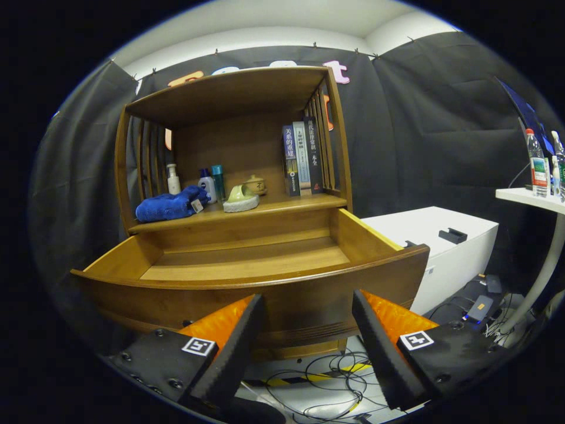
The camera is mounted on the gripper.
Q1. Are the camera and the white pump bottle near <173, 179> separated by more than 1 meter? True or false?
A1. false

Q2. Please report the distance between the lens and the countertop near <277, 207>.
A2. 0.435 meters

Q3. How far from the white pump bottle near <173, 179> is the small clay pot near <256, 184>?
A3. 0.321 meters

